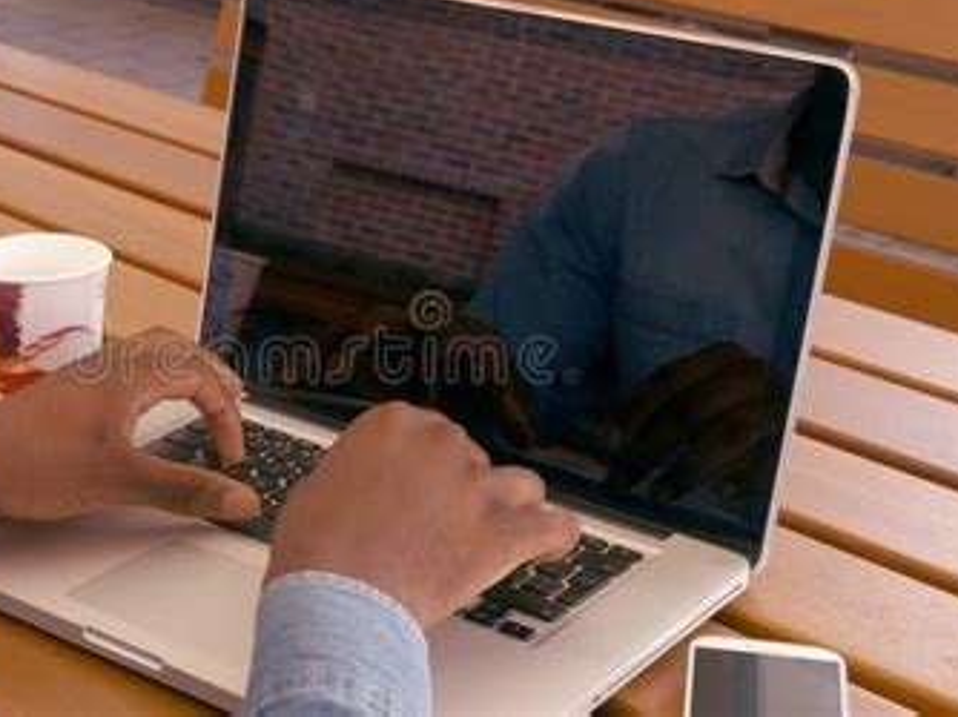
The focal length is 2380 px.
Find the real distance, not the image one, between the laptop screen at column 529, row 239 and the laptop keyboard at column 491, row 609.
Approximately 0.22 m
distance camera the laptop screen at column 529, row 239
Approximately 1.26 m
